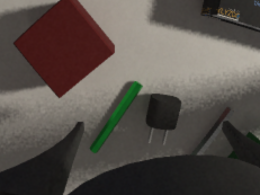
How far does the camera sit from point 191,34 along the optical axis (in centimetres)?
20.9

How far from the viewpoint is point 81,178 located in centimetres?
24.3

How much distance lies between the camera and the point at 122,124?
0.229m

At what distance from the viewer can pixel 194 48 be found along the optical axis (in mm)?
212

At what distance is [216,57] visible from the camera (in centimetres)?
21.6

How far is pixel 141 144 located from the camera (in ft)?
0.773

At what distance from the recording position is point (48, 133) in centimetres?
22.8
